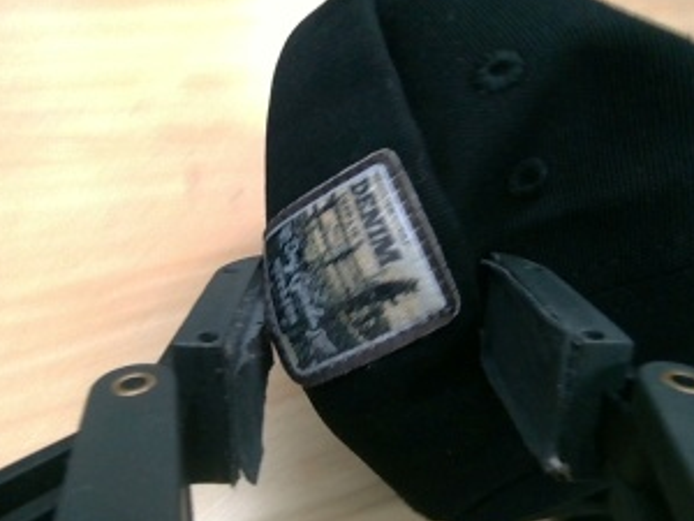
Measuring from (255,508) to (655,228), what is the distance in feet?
0.473

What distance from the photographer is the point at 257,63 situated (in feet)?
1.168

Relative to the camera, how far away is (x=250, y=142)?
0.296 metres

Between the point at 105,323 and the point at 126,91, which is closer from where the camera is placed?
the point at 105,323

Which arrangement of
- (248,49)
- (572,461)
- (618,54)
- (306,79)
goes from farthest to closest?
1. (248,49)
2. (306,79)
3. (618,54)
4. (572,461)

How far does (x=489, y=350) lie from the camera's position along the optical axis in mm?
99

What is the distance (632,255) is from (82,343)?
0.192 meters

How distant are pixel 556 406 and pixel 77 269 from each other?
21.0 cm

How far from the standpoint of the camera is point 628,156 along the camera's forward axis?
0.098 meters

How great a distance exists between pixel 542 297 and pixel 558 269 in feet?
0.079

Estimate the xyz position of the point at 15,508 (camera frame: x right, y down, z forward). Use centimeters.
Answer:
(-4.1, 3.0, 5.9)

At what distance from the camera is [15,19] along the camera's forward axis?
35.3 centimetres

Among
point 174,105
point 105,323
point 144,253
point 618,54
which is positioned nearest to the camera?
point 618,54

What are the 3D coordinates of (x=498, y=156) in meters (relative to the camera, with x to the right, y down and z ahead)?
(0.031, -0.021, 0.103)

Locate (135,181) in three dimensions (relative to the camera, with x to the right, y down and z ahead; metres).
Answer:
(-0.112, -0.041, 0.261)

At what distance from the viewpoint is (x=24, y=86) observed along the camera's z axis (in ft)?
0.989

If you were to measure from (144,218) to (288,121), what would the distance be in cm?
13.9

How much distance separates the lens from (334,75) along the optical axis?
125 millimetres

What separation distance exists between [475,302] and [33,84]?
1.064 ft

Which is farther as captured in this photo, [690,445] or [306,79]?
[306,79]

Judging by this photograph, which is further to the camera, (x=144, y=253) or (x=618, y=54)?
(x=144, y=253)

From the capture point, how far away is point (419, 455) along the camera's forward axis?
0.126 metres

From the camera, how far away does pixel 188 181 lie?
0.874 feet
